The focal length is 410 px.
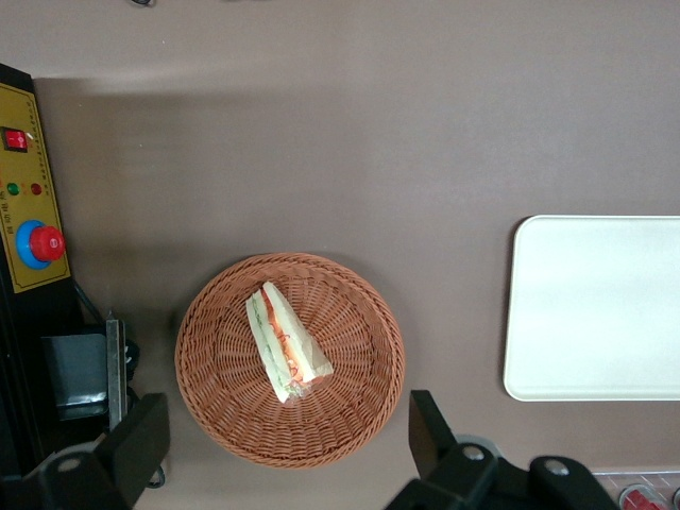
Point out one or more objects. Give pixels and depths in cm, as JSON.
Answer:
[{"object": "cream tray", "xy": [595, 308], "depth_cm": 57.3}, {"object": "red button", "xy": [35, 236], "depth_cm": 47.0}, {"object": "sandwich", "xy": [288, 342], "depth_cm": 47.7}, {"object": "round reddish-brown wicker basket", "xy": [214, 394], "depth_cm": 56.1}]

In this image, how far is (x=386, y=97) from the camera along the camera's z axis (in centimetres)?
52.6

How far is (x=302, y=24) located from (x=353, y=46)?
0.07 metres

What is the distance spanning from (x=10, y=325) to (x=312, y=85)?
43.7 centimetres

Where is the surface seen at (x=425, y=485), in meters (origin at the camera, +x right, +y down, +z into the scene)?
(0.017, 0.047, 0.087)

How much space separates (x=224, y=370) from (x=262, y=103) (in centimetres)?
36.2

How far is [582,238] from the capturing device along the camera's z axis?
55.7 cm

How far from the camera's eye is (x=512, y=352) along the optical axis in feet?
1.91

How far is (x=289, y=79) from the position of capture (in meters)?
0.52

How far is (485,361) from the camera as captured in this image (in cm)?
58.8

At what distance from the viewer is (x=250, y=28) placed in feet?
1.68

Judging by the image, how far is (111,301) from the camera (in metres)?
0.57

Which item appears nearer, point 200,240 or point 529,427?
point 200,240

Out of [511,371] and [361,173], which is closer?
[361,173]

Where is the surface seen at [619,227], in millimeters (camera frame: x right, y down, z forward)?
(376, -44, 555)

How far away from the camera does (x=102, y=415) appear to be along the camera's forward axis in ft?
1.82

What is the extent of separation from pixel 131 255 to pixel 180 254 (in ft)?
0.22
